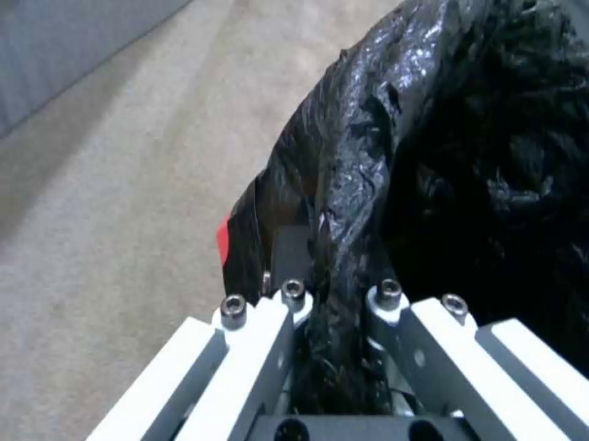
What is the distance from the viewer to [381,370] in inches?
3.77

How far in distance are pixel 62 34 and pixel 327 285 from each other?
0.610m

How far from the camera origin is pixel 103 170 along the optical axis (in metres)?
0.477

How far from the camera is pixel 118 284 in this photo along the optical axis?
0.397m

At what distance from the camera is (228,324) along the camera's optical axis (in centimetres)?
8.7

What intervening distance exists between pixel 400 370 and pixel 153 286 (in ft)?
1.282

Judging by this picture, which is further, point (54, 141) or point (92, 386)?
point (54, 141)

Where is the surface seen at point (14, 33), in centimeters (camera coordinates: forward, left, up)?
(42.3, 40.1, 19.7)

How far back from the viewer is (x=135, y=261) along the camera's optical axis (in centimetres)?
41.8

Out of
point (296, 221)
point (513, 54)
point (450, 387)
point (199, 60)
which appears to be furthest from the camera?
point (199, 60)

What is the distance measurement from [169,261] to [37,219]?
0.608 feet

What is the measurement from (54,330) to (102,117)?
11.83 inches

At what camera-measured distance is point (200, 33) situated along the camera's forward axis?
0.736 meters

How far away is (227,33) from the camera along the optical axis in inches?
30.13

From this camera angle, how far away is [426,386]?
0.079 meters

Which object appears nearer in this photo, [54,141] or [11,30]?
[11,30]

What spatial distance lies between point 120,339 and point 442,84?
398mm

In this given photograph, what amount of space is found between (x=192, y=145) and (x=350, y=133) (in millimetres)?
492

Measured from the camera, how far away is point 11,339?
1.112 ft

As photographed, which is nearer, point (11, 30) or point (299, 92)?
point (11, 30)

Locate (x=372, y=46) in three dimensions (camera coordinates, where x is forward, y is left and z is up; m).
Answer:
(0.126, -0.032, 0.054)

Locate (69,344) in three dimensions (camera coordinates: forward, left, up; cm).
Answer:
(35.0, 26.9, -11.2)

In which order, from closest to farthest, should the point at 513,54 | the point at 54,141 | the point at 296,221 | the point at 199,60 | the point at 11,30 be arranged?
1. the point at 296,221
2. the point at 513,54
3. the point at 11,30
4. the point at 54,141
5. the point at 199,60
